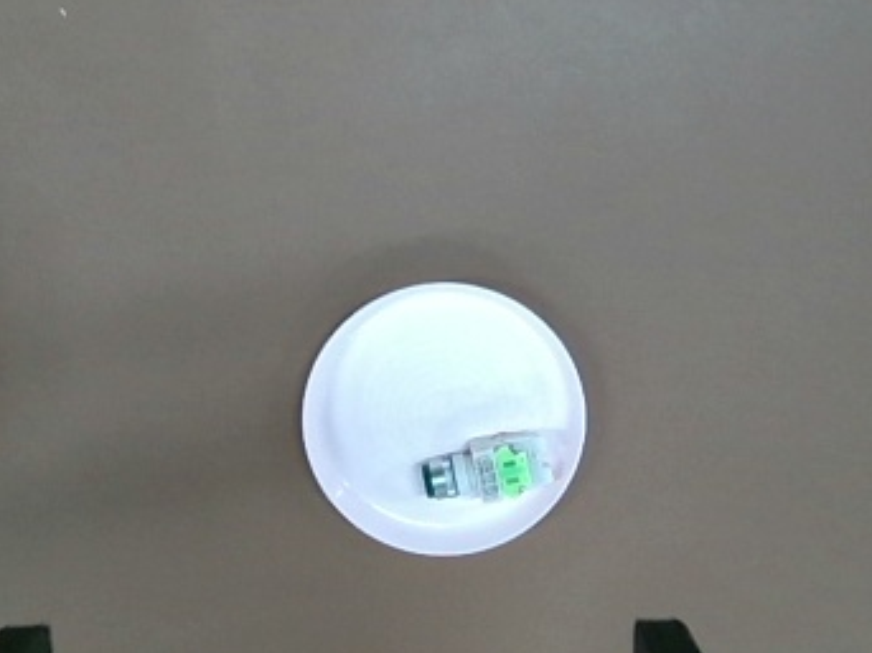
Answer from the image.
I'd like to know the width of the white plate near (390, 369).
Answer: 18.6 cm.
